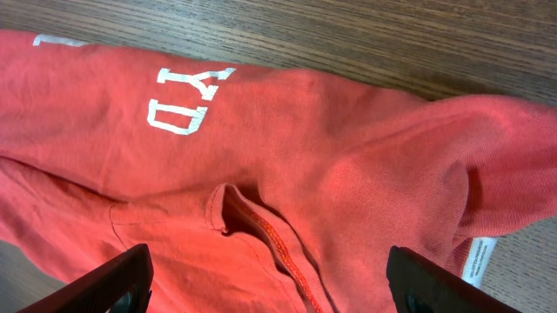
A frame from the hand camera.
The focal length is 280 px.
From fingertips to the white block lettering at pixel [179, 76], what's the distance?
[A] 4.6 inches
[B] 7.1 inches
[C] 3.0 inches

[A] 4.6 inches

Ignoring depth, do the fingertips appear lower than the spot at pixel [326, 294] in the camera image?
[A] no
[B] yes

[A] no

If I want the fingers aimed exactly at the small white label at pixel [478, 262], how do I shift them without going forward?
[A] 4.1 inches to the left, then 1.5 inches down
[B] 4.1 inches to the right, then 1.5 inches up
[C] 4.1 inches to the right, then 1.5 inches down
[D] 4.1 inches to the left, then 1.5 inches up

[C] 4.1 inches to the right, then 1.5 inches down

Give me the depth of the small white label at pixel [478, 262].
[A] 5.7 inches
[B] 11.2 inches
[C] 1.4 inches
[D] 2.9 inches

[A] 5.7 inches

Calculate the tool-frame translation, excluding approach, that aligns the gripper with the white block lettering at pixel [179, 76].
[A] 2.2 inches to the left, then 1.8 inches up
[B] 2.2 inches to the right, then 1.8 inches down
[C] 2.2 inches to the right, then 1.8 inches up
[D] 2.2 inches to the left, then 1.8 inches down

[A] 2.2 inches to the left, then 1.8 inches up

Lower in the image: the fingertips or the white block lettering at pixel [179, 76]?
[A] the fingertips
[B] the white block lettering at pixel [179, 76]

[A] the fingertips

